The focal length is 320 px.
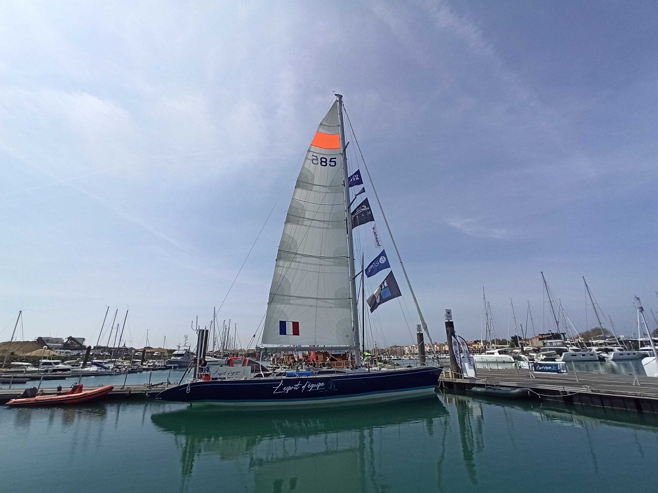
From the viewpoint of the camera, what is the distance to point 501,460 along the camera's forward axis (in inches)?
399

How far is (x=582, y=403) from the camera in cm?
1714

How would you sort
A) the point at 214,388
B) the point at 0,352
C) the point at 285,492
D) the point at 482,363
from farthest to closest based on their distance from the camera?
the point at 0,352
the point at 482,363
the point at 214,388
the point at 285,492

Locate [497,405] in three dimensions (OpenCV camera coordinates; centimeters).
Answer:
(992, 938, 1891)

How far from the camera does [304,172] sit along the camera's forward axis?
21.0 m

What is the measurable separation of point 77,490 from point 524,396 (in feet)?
71.6

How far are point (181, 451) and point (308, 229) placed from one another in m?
12.7

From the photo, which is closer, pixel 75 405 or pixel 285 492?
pixel 285 492

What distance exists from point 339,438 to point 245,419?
5.94m

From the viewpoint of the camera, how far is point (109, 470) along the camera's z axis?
32.7 ft

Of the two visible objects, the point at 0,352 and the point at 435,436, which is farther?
the point at 0,352

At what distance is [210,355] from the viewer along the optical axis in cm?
5750

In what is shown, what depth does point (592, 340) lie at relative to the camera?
6838 cm

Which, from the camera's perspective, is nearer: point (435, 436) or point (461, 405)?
point (435, 436)

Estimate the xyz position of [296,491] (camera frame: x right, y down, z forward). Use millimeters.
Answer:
(-863, 6498, 8492)

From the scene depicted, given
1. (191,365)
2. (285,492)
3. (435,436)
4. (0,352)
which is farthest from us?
(0,352)

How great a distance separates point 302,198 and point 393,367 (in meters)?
13.0

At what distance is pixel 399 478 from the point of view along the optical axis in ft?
29.7

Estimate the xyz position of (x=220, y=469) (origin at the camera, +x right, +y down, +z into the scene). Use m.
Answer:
(-3.49, 7.13, 10.26)

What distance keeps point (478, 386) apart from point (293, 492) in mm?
18845

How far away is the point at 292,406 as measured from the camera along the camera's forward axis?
683 inches

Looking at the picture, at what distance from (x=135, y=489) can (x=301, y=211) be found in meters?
15.1

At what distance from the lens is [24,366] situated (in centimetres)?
4919
